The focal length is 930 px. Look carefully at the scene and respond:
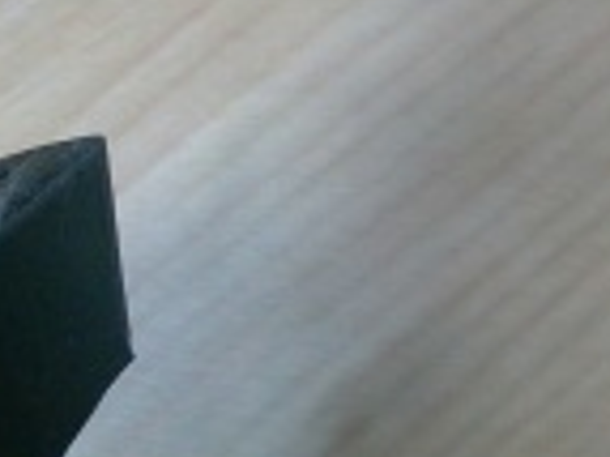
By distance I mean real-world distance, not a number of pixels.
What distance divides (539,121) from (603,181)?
0.043 feet

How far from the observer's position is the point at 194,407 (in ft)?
0.439

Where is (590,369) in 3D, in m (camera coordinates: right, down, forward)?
(0.038, 0.019, 0.121)

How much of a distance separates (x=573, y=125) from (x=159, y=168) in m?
0.063

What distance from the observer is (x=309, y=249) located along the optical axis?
0.136m

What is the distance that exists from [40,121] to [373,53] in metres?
0.053

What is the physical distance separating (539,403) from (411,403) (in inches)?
0.67

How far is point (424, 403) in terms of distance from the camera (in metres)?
0.125

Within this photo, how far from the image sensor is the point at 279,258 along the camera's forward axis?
137mm

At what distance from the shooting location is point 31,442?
7.9cm

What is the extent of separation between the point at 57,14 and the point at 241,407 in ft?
0.239

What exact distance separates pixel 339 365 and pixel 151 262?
32mm

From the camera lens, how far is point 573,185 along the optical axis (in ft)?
0.421

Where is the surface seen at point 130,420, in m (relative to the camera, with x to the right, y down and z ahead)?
(-0.023, 0.026, 0.136)

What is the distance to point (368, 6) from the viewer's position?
5.72 inches

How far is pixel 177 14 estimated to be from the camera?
0.505ft

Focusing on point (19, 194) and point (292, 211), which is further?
point (292, 211)

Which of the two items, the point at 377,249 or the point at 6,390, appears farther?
the point at 377,249

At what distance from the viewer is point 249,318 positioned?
0.445ft

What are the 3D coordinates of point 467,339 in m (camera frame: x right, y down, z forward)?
(0.022, 0.015, 0.126)

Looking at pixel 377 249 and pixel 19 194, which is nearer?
pixel 19 194
